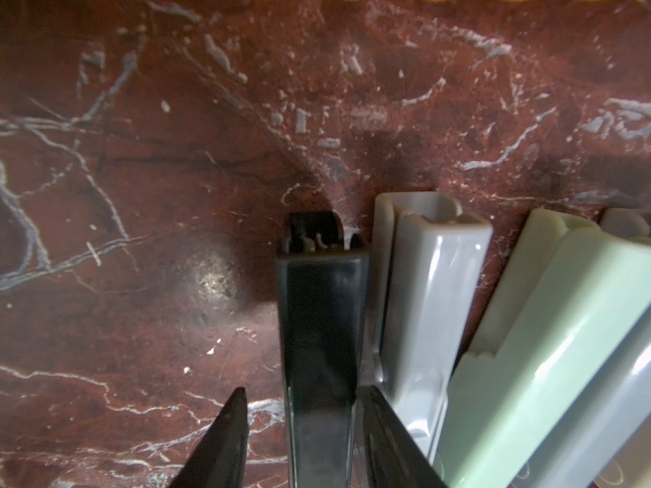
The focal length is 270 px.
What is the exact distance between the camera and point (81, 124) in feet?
0.267

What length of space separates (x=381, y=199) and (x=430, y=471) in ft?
0.235

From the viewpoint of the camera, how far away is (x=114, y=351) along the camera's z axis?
0.112m

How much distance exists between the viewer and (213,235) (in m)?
0.101

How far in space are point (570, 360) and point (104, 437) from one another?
8.05 inches

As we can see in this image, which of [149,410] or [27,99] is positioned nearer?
[27,99]

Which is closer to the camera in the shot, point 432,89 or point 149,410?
point 432,89

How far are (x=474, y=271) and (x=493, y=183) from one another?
0.050 metres

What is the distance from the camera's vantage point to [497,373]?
0.389 feet

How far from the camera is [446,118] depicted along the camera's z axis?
0.101m

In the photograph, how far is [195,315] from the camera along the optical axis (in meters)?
0.112

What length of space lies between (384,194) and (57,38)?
11.0cm

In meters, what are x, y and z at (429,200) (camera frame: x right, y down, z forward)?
(0.038, -0.015, 0.105)

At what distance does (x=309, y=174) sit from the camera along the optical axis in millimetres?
100

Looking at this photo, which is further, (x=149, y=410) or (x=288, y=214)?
(x=149, y=410)

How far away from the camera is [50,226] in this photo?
0.090m

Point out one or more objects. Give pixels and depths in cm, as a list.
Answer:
- black plastic clip [319,321]: 8.1 cm

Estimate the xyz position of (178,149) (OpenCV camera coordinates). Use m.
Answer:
(-0.050, -0.030, 0.089)
